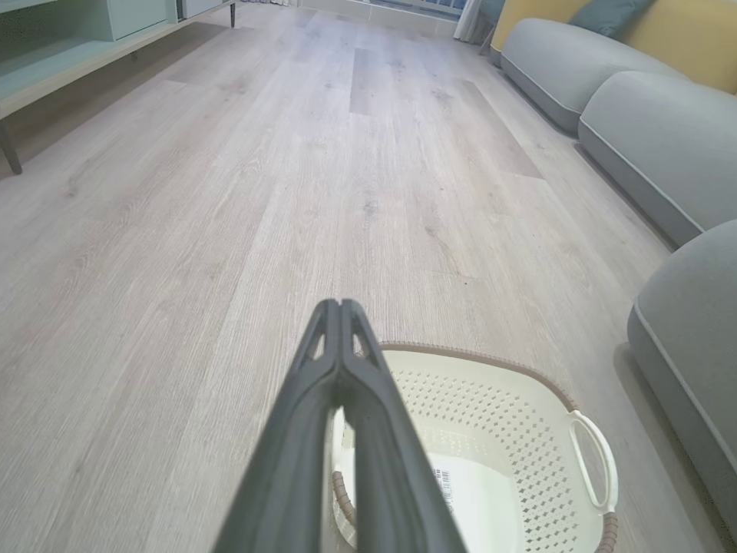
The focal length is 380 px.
Report the depth value at the surface at [451, 263]. I need it in m. about 0.932 m
Which lies at the greater depth: the surface at [78, 316] or the surface at [568, 216]? the surface at [568, 216]
If I'm looking through this camera, how far away is the surface at [451, 62] (m)? about 2.678 m
How much distance separates the camera from the surface at [619, 391] (m)? about 0.737 m
Which is further off, the surface at [225, 445] or the surface at [458, 77]? the surface at [458, 77]
Measure the surface at [78, 316] to the surface at [451, 62], straight line. I need it in m. about 2.847 m
Find the real distance, not the image one, between the surface at [458, 77] and the surface at [619, 391]. I need it in m. about 2.257 m
dist the surface at [451, 263] to the surface at [568, 216] (m)? about 0.559 m
